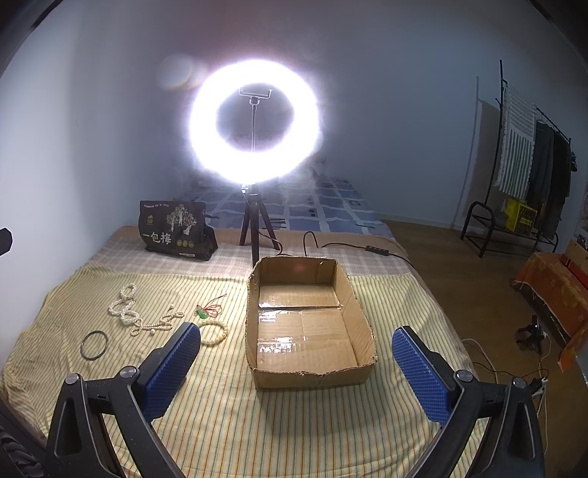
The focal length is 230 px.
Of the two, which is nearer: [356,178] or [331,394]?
[331,394]

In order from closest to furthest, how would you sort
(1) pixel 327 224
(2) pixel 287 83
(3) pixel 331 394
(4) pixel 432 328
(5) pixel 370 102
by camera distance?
(3) pixel 331 394 < (4) pixel 432 328 < (2) pixel 287 83 < (1) pixel 327 224 < (5) pixel 370 102

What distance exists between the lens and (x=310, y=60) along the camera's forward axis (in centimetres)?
136.1

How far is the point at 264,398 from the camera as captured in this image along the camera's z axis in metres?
0.259

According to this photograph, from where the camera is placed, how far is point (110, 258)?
536mm

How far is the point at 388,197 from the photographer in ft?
6.023

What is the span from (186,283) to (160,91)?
3.016 feet

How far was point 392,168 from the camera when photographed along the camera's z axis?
1.721 meters

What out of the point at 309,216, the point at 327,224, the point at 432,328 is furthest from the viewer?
the point at 309,216

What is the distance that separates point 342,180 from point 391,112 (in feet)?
2.332

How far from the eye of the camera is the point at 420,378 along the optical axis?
7.1 centimetres

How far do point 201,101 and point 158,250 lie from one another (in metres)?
0.410

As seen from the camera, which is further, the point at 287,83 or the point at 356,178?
the point at 356,178

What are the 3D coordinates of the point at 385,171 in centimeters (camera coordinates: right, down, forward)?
(74.1, -56.4, 173.5)

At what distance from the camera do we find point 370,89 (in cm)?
144.1

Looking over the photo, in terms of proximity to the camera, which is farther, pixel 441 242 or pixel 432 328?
pixel 441 242

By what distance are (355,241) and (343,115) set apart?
1.285 m

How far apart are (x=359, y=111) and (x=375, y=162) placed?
42.9cm

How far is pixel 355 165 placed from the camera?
172.9 cm

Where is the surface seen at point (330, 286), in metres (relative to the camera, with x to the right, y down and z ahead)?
(0.078, 0.101, 0.486)

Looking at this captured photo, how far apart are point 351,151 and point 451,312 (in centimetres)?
133.8

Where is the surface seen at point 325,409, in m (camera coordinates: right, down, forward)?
(0.042, 0.225, 0.246)

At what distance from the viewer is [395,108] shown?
1.493 metres
